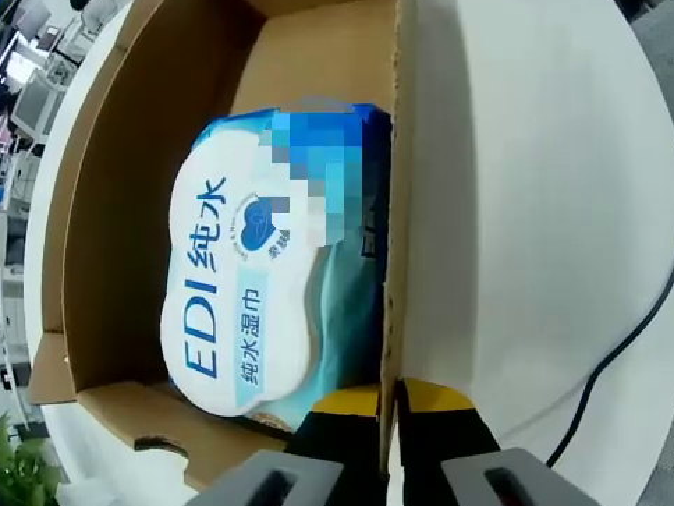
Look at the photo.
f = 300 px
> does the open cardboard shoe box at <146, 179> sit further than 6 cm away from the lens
yes
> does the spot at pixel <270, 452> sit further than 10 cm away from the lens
no
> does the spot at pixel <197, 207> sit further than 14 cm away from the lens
no
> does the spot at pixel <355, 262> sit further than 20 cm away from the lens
no
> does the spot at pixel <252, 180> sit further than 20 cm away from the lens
no
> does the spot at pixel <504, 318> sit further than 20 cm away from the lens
no
